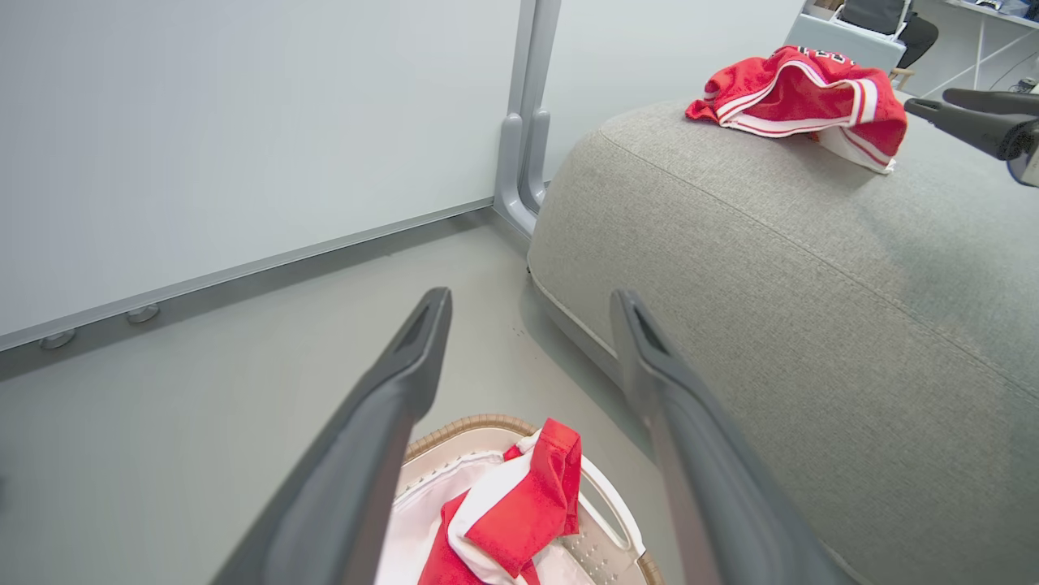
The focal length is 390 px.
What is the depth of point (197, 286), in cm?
51.6
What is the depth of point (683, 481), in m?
0.068
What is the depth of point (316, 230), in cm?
57.8
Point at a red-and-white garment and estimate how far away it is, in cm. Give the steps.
Location: (802, 92)
Endpoints: (717, 72), (905, 126)
Apparent size = sqrt((905 - 717)^2 + (126 - 72)^2) = 196 px
True size ≈ 18.7 cm
Depth = focal length * true size / apparent size = 390 * 18.7 / 196 = 37.2 cm
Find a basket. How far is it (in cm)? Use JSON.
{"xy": [611, 555], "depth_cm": 32.4}
